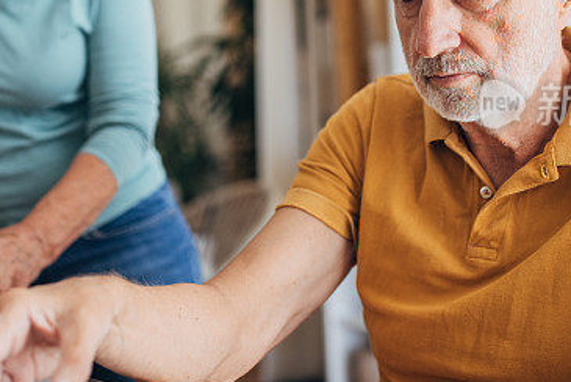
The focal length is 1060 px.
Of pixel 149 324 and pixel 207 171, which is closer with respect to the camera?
pixel 149 324

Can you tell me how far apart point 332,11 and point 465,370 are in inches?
133

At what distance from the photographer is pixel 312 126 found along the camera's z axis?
15.6 feet

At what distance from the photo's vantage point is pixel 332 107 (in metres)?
4.70

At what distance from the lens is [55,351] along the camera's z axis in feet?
3.05

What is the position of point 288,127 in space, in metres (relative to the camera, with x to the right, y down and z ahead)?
(0.01, -0.28, 4.69)

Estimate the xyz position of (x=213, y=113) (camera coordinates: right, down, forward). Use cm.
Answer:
(-39, -42, 573)

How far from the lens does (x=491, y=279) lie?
1200 mm

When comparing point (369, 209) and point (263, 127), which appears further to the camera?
point (263, 127)

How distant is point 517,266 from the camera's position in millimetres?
1167

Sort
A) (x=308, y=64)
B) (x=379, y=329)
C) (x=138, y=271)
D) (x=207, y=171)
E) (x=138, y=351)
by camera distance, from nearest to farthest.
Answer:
(x=138, y=351), (x=379, y=329), (x=138, y=271), (x=308, y=64), (x=207, y=171)

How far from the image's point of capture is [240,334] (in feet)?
4.01

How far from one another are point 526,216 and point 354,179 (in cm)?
25

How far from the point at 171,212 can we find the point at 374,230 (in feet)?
1.55

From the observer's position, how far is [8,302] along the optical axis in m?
0.89

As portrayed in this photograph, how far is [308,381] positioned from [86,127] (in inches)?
125

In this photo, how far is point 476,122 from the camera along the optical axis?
1.25m

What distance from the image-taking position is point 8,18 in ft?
5.19

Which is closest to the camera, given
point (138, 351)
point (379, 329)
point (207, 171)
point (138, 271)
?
point (138, 351)

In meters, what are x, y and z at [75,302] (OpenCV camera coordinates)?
(-0.18, 0.10, 0.93)

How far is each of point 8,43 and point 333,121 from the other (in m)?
0.53

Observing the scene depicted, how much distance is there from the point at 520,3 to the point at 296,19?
3.62 m

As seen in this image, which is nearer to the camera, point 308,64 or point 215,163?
point 308,64
